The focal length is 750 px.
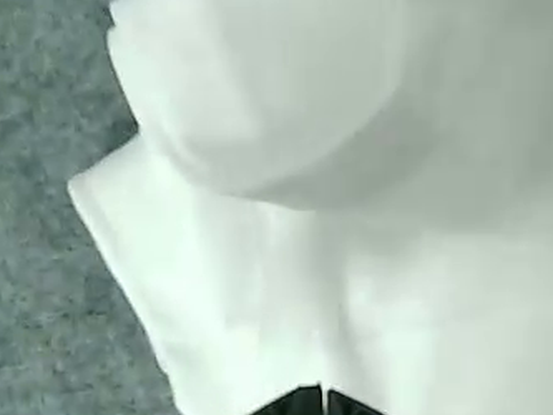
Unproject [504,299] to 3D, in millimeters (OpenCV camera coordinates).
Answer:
(53, 21, 169)

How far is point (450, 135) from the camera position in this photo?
163 millimetres

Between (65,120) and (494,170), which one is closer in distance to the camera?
(494,170)

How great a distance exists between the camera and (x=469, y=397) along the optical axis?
17.3 centimetres

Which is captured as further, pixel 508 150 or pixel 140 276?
pixel 140 276

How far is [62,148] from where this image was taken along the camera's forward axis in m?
0.188

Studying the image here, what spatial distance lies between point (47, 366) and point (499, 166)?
0.122m

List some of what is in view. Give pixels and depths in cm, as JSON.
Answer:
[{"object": "white shirt", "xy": [535, 178], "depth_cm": 16.3}]

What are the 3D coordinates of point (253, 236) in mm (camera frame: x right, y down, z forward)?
(-5, 7, 175)

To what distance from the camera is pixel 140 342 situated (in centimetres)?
19.0

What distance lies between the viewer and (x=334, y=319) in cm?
17.6

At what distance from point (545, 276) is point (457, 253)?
0.069 feet

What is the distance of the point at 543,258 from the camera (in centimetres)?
16.6

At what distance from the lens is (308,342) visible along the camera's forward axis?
0.177 meters

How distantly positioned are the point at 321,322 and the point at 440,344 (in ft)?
0.095

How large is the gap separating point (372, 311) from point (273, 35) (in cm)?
6.7

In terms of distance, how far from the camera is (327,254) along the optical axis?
17.4 cm
